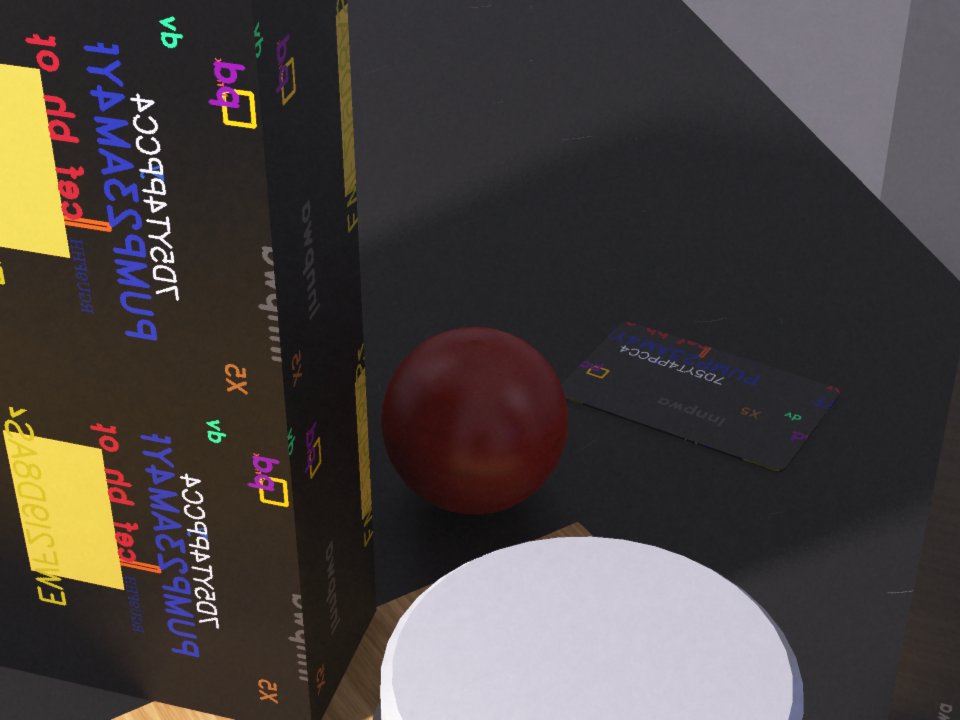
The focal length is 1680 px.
Q1. distance the ball seen at column 474, row 420 and the spot at pixel column 407, row 433
Tell me briefly.
A1. About 2.2 centimetres, straight-line.

Q2. Would you say the ball seen at column 474, row 420 lies more than 26 centimetres from where the camera is? (Y/N)
A2. Y

Q3. the camera and the spot at pixel column 568, row 674 more than 18 centimetres apart? (Y/N)
A3. Y

Q4. is the spot at pixel column 142, row 298 closer than 30 centimetres to the camera
(Y/N)
A4. N

Q5. is the spot at pixel column 376, row 399 behind the spot at pixel column 449, row 632 depth-wise
(Y/N)
A5. Y

Q6. the spot at pixel column 474, row 710 vs the spot at pixel column 407, row 433, which is further away
Tell me briefly.
A6. The spot at pixel column 407, row 433, by depth.

Q7. Find the depth of the spot at pixel column 732, row 687. Tell me briefly.
A7. Looks like 27.9 centimetres.

Q8. If you stretched a string from the spot at pixel column 568, row 674 straight to the spot at pixel column 142, row 298, how long would it be? Tell me briefly.
A8. Somewhere around 15.5 centimetres.

